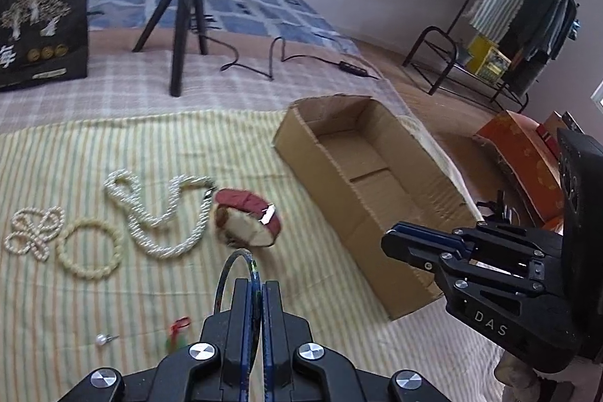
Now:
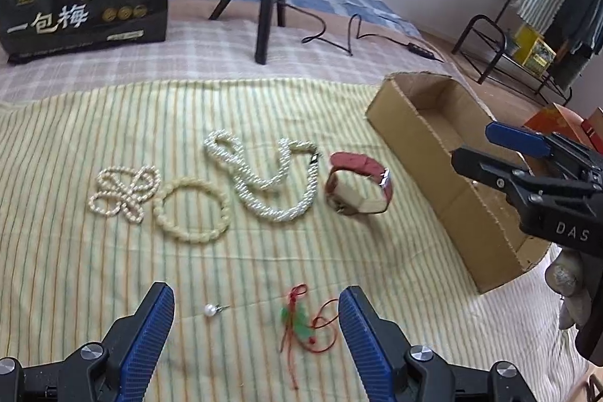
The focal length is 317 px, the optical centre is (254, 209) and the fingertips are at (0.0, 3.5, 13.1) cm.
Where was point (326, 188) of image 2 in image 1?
[216, 223]
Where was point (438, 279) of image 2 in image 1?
[339, 308]
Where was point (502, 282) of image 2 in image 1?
[419, 306]
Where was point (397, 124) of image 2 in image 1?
[300, 152]
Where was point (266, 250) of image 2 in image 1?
[153, 285]
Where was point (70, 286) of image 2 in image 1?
out of view
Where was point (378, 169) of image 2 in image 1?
[259, 206]
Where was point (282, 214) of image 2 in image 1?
[169, 251]
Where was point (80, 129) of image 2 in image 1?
[2, 171]
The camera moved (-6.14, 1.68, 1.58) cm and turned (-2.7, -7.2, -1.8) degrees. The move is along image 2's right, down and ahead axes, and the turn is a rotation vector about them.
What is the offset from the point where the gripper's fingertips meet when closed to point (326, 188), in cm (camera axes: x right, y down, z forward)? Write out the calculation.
Same point in image 1: (216, 223)
Lens distortion: small
With the camera's turn undone = (216, 223) rotated by (2.7, 7.2, 1.8) degrees = (256, 207)
Parallax in x = 256 − 326 = -70 px
Pixels from centre = 256 − 254 = 2 px
Depth = (focal length × move right − pixels from centre × move ahead) ÷ parallax = (317 × (-6.14) − 2 × 1.58) ÷ (-70) = (-1946.38 − 3.16) ÷ (-70) = -1949.54 ÷ (-70) = 27.9 cm
Right of the camera ≈ 6.5 cm
Down from the camera ≈ -1.8 cm
Offset = (right, down, depth) − fingertips = (6.5, -1.8, 27.9) − (0.0, 3.5, 13.1) = (6.5, -5.3, 14.8) cm
Would the fingertips close on that exact spot? no
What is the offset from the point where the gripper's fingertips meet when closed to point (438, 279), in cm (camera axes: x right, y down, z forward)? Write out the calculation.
Same point in image 1: (339, 308)
Lens distortion: too large to triangulate
Estimated depth ≈ 25.2 cm
Right of the camera ≈ 17.1 cm
Down from the camera ≈ 6.6 cm
Offset = (right, down, depth) − fingertips = (17.1, 6.6, 25.2) − (0.0, 3.5, 13.1) = (17.1, 3.1, 12.1) cm
Would the fingertips close on that exact spot? no
